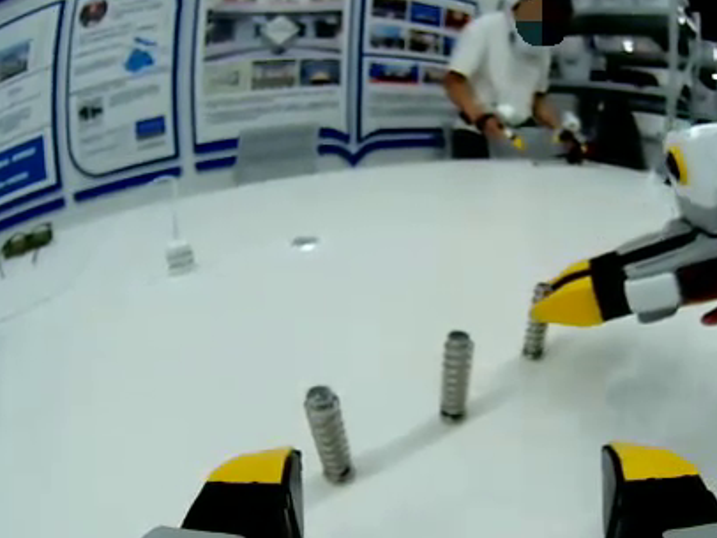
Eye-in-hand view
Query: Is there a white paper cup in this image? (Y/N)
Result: N.
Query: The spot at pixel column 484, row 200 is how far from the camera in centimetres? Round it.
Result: 72 cm.
